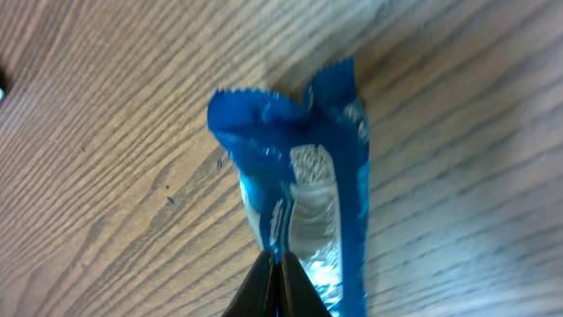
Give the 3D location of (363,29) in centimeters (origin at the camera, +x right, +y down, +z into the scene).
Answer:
(2.9, -4.6, 11.0)

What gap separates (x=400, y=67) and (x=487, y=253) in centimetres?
8.1

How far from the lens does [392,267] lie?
0.139m

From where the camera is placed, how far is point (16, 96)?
0.580 ft

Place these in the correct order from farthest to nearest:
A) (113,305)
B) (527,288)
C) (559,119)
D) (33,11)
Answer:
(113,305) > (33,11) > (527,288) > (559,119)

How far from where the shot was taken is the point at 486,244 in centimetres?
12.2

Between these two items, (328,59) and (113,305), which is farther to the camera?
(113,305)

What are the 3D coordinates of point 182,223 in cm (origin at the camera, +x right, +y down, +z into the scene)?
(-5.4, 3.6, 16.9)

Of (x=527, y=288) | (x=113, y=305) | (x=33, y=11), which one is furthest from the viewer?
(x=113, y=305)

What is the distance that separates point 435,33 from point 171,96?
111mm

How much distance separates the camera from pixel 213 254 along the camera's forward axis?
0.170 m

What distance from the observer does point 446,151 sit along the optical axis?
115 millimetres

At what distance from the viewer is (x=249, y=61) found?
5.00 inches

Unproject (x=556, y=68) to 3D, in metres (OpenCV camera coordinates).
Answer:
(0.086, -0.028, 0.097)

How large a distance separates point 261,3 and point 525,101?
98 millimetres

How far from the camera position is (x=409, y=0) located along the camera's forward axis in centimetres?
10.3

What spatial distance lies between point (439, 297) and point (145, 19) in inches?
7.01

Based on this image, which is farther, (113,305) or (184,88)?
(113,305)

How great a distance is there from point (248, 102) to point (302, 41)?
0.031 m

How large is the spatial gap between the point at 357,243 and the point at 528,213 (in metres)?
0.063

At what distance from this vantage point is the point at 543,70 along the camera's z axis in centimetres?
9.8

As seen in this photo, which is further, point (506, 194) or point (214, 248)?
point (214, 248)

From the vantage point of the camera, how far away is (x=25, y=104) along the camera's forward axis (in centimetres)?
17.7
